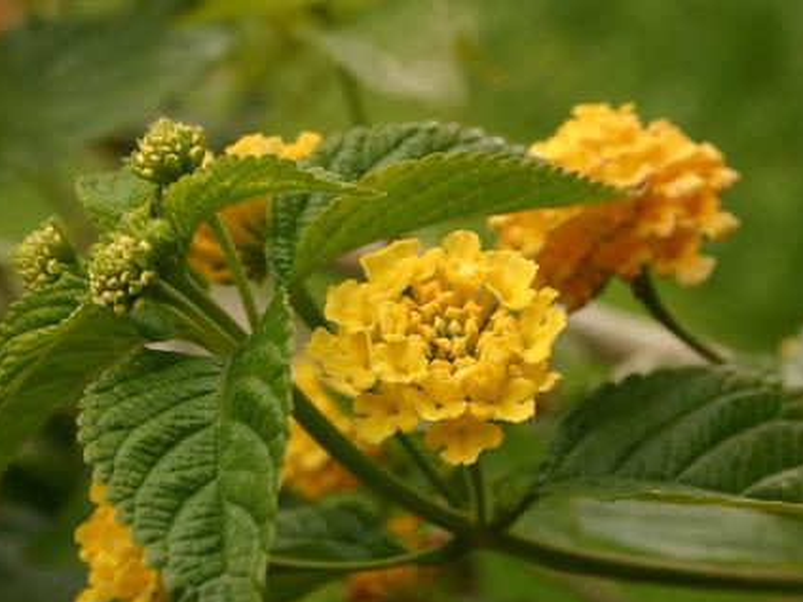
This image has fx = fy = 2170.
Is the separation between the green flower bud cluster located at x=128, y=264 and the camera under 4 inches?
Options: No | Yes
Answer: No
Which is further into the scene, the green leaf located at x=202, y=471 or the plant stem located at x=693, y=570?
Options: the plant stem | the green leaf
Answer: the plant stem
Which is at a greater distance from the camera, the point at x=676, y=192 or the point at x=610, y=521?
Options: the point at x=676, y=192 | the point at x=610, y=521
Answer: the point at x=610, y=521
